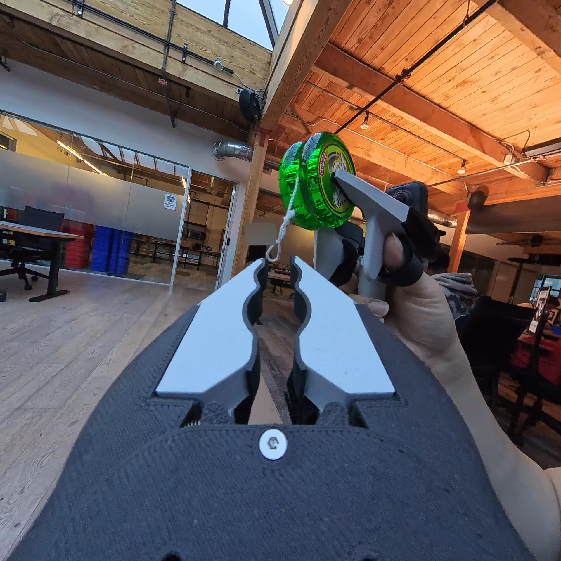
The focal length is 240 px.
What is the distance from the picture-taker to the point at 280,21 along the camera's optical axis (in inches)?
134.20

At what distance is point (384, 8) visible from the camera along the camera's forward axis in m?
2.201

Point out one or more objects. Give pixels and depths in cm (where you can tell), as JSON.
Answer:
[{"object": "wooden post", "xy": [252, 197], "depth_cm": 377.6}, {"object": "desk", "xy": [36, 233], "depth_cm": 234.7}, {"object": "short white string", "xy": [287, 221]}, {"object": "yoyo", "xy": [316, 182], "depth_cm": 13.2}]

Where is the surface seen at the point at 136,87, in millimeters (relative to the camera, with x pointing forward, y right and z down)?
(4080, -2505, -3351)

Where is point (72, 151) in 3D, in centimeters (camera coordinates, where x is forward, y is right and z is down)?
(421.8, -372.0, -231.2)

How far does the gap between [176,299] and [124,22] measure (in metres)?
3.657

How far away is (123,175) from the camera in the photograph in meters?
4.469

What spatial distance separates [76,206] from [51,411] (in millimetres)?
4464

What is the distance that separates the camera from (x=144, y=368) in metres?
0.071

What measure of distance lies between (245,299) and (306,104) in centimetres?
460.9

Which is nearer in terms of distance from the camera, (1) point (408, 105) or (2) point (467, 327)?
(2) point (467, 327)

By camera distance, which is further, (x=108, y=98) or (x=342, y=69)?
(x=108, y=98)

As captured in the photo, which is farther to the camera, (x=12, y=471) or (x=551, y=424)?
(x=551, y=424)

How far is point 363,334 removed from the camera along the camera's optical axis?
0.268 ft

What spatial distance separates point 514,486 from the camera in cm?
19.0

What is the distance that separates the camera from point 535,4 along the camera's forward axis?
1877mm

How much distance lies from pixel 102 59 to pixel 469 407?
5.715m

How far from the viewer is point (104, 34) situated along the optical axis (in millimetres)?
2954
